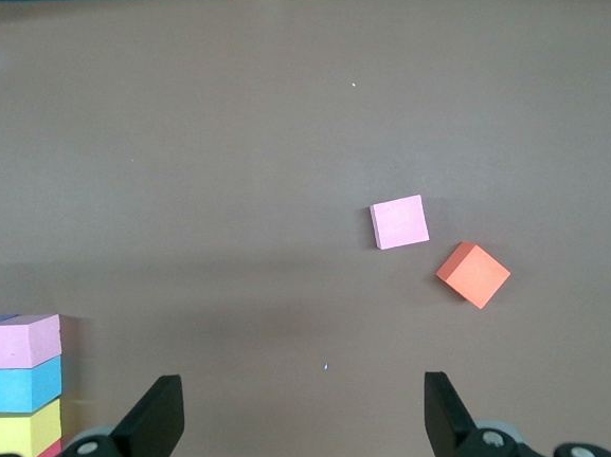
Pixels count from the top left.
Width-wise, the orange block at pixel 472,272 comes in at 7.2 centimetres.
The true width of the pink block at pixel 399,224 is 6.5 centimetres.
Seen from the camera, the orange block at pixel 472,272 lies at a depth of 52.9 centimetres.
Along the camera's viewing axis, the pink block at pixel 399,224 is 53.1 centimetres out.
